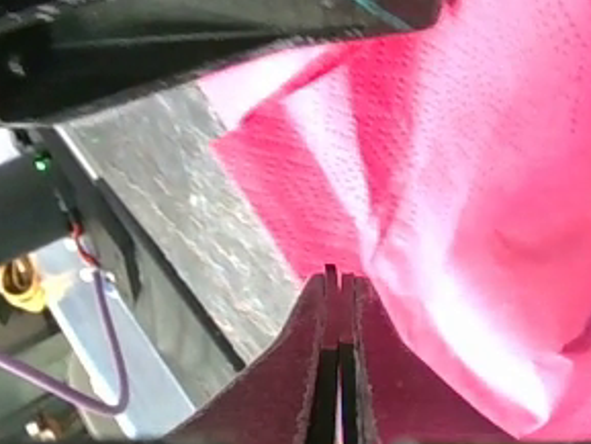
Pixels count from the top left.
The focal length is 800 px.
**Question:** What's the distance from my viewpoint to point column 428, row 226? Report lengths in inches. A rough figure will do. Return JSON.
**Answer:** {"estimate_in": 6}

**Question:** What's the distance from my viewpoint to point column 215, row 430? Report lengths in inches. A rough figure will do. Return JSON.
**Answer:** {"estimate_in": 3}

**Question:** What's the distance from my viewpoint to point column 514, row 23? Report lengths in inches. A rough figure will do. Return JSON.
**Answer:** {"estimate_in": 5}

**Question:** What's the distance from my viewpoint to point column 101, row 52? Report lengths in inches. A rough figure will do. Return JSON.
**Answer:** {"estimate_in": 6}

